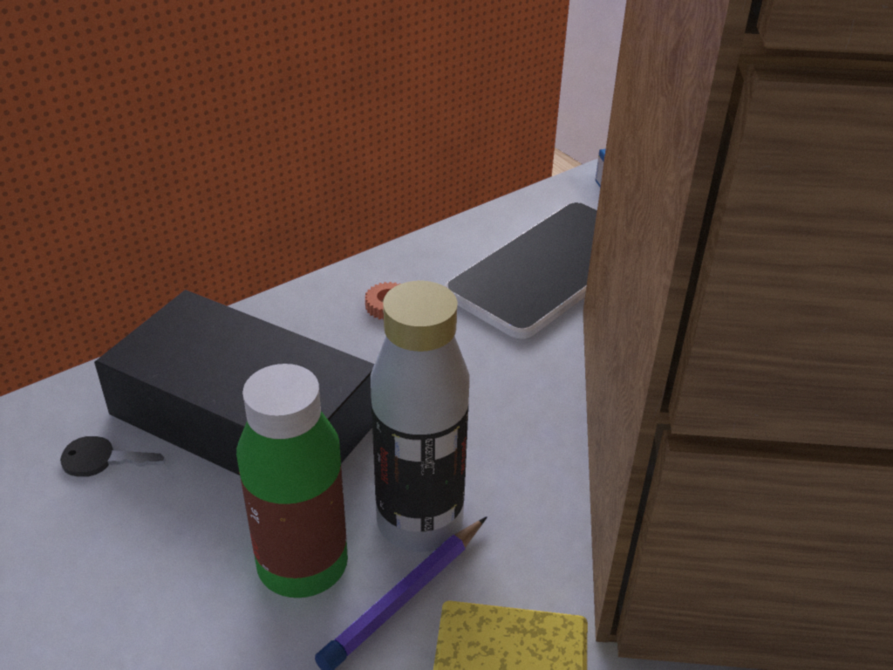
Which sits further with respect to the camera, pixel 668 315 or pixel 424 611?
pixel 424 611

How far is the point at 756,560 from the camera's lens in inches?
14.41

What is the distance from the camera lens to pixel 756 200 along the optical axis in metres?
0.27

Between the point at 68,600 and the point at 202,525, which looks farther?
the point at 202,525

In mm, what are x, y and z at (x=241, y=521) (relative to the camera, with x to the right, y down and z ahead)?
(-100, 91, 476)

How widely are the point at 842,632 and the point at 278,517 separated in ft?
0.77

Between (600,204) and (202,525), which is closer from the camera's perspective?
(202,525)

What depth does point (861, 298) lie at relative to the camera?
11.24 inches

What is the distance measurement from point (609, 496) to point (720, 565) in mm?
60

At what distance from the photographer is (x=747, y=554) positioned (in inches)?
14.34

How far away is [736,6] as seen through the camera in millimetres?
245

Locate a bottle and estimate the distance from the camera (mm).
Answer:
(292, 483), 394 mm

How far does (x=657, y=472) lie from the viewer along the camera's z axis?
13.71 inches

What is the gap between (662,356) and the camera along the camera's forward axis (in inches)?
12.63

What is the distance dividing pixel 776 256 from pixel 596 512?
0.684 feet

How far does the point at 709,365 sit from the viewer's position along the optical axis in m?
0.31

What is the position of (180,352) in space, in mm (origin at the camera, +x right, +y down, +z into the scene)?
(-140, 9, 511)

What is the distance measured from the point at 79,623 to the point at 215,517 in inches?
3.05
